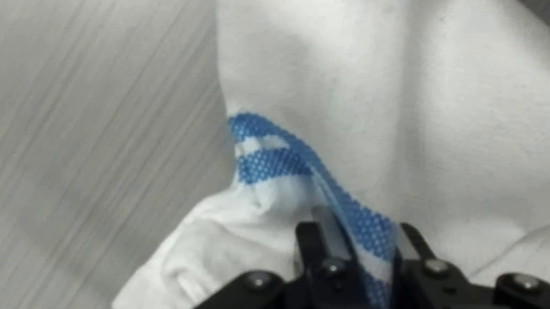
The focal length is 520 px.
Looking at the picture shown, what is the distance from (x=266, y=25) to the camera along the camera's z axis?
155mm

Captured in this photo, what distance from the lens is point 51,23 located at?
172mm

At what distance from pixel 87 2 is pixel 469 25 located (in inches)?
4.66

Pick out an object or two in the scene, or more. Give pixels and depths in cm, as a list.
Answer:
- tea towel (327, 37): 15.0 cm

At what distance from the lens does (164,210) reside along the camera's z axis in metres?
0.182

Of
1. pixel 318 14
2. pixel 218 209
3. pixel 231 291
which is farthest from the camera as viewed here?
pixel 218 209

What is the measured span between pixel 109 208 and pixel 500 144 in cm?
13.0

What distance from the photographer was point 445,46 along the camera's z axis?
0.153 m

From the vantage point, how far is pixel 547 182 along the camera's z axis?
0.506 ft

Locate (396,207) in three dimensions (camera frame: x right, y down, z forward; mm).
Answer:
(36, 16, 156)

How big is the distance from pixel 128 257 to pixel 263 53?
0.089 m

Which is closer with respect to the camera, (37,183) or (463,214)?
(463,214)

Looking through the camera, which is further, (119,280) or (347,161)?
(119,280)

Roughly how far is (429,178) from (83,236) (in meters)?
0.122

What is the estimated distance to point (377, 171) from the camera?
0.151 m

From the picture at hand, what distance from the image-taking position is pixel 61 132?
0.586ft

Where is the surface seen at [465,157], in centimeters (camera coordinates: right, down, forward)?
(5.6, 0.1, 15.3)

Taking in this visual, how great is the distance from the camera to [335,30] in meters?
0.150
